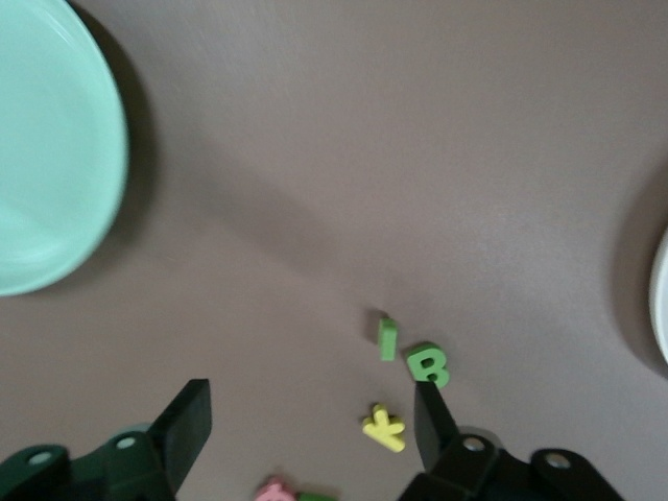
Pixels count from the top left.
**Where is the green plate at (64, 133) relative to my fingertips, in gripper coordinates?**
Left: 15.8 cm, then up: 13.0 cm, then forward: 9.5 cm

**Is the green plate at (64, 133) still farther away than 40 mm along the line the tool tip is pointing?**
Yes

